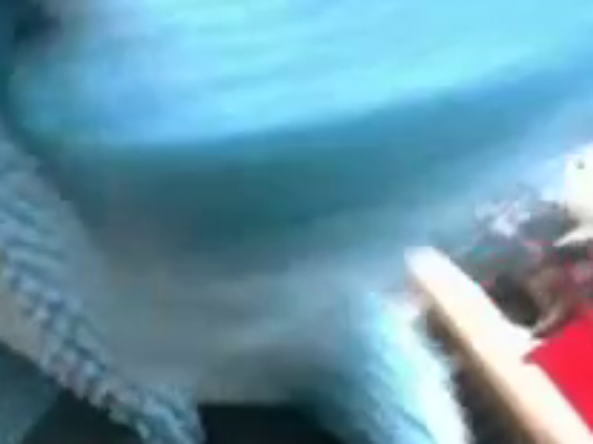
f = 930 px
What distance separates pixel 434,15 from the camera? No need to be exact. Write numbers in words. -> eight centimetres
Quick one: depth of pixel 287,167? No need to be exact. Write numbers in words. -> eight centimetres
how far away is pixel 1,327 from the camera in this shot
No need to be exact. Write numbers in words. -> eight centimetres
